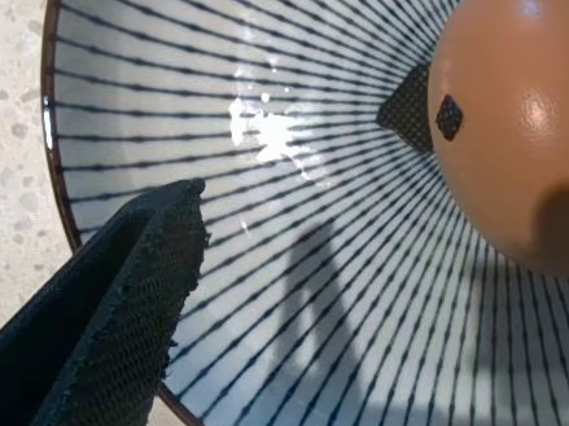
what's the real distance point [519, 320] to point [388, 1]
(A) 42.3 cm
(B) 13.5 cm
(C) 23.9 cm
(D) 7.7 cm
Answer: D
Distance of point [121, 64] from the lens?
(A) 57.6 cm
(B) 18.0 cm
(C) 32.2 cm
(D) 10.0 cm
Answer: B
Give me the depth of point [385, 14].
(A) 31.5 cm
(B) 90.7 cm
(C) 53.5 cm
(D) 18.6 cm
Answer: D
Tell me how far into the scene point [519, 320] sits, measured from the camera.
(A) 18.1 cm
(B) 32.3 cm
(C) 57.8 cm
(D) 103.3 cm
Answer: A
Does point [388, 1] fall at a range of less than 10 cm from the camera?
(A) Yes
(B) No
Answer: B
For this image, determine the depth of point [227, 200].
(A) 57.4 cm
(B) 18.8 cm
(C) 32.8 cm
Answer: B
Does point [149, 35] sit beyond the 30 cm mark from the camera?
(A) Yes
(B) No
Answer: B
